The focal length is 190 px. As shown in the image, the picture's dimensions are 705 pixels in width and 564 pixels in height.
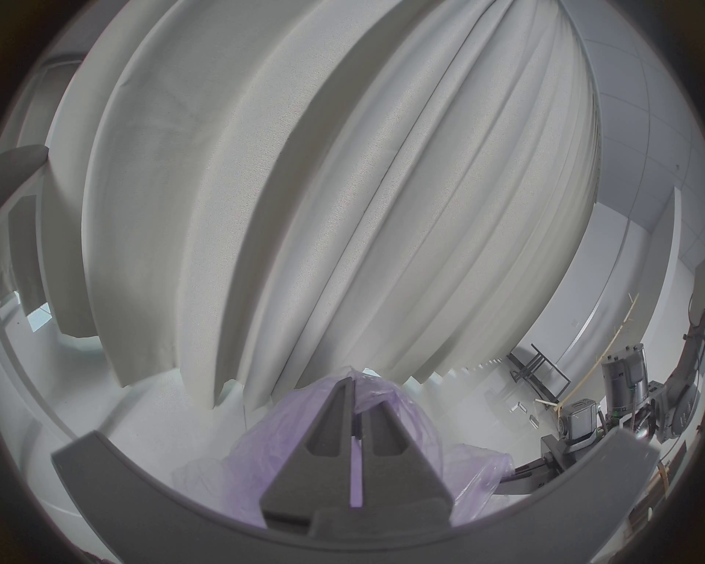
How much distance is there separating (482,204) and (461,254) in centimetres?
13.4

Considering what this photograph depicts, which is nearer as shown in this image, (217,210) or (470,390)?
(217,210)

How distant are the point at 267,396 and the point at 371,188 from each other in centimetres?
45.7

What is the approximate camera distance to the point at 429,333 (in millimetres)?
563

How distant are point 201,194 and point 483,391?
1.542 metres

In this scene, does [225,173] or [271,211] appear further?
[271,211]

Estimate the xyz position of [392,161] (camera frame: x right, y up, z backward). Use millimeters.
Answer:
(49, 147, -203)

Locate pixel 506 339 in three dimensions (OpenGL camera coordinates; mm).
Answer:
(1164, -426, -1155)

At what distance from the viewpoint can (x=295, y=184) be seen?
0.242 meters

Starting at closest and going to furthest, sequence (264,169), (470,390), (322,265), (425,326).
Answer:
(264,169), (322,265), (425,326), (470,390)

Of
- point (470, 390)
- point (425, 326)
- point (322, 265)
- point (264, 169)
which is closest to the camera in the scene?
point (264, 169)

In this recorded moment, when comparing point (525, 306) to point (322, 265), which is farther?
point (525, 306)

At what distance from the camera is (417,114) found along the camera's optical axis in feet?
0.582

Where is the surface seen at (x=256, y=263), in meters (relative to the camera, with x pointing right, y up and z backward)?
(-0.148, 0.031, -0.274)

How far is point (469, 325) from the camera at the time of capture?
2.087 ft

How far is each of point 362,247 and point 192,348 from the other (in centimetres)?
32.5

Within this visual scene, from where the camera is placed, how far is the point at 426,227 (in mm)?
275

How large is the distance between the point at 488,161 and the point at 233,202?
1.625 feet

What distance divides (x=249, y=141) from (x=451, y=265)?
48.2cm

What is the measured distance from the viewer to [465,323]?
60.9 cm

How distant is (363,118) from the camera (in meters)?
0.195

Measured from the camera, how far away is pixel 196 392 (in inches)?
11.83

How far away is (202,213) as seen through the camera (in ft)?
0.643
